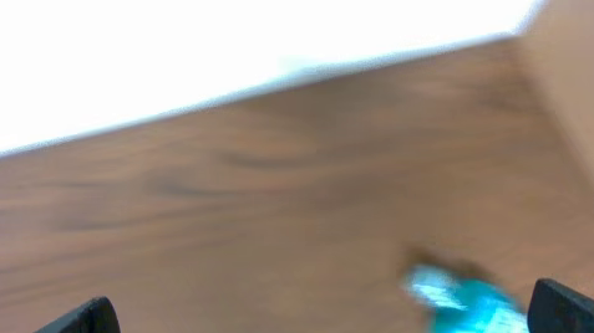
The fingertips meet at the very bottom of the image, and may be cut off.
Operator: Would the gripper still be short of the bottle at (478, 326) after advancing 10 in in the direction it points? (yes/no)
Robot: no
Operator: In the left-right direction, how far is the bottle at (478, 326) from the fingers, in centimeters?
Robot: right 14.7 cm
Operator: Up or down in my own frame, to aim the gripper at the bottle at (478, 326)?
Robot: down
